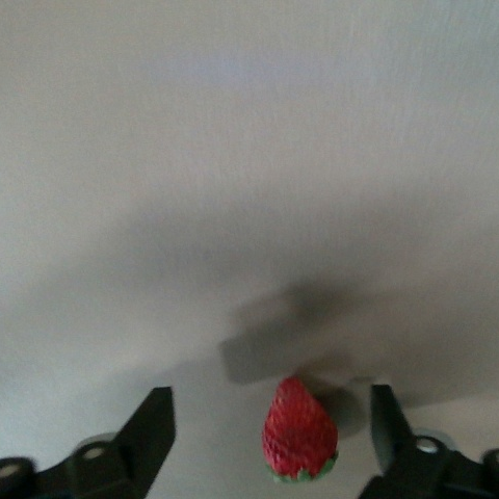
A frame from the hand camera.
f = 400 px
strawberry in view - Y
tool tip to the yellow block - no yellow block in view
